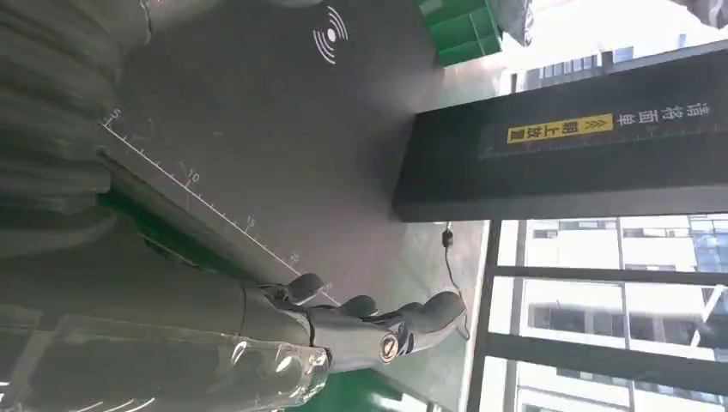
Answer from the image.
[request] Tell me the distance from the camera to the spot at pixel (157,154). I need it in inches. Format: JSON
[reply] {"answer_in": 7.5}
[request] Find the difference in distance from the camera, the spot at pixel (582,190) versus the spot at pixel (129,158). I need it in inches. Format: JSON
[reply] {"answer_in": 4.4}
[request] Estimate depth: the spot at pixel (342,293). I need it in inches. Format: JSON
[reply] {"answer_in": 12.4}
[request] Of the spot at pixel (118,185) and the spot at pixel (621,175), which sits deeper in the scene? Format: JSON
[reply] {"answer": "spot at pixel (621,175)"}
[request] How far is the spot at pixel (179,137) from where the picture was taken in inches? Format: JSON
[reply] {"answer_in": 7.9}
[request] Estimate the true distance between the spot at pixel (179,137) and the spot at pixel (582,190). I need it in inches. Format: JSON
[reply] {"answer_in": 11.3}
